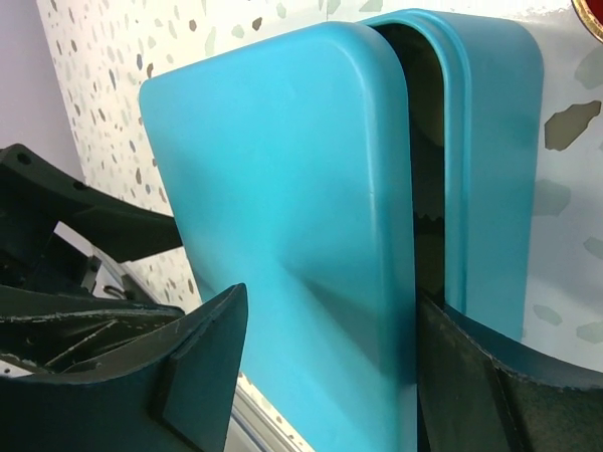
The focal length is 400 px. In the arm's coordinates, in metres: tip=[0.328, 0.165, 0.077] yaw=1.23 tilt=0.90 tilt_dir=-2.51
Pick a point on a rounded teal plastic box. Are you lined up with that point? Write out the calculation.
Rounded teal plastic box: pixel (277, 135)
Where the gripper would land if lowered vertically: (325, 294)
Offset right in the picture ≈ -0.018 m
Offset up in the picture ≈ 0.057 m
Picture right, in the arm's axes = (cos(yaw), sin(yaw)) = (cos(1.23), sin(1.23)) = (0.334, 0.942)
Picture up, in the arm's axes = (-sin(yaw), cos(yaw)) = (-0.942, 0.334)
Move = offset right * picture right + offset up * picture up = -0.018 * (0.334, 0.942) + 0.057 * (-0.942, 0.334) = (-0.060, 0.002) m
Goal = tip + move = (0.328, 0.165) + (-0.060, 0.002) = (0.268, 0.167) m
Length of the move = sqrt((-0.060)^2 + 0.002^2) = 0.060 m
Lined up (within 0.02 m)? 0.060 >= 0.02, so no
